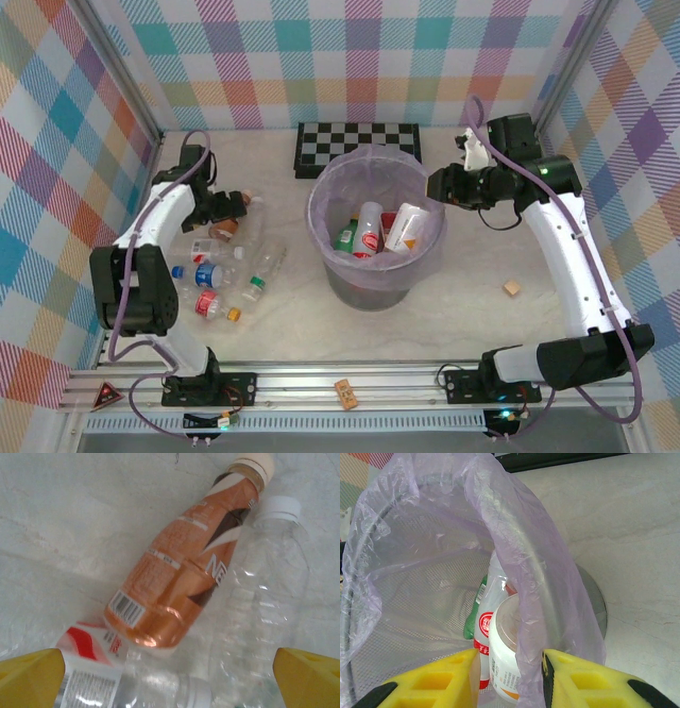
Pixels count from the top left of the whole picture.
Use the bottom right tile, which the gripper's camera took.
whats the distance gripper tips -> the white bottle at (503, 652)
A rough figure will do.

54 mm

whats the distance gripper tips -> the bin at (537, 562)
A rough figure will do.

46 mm

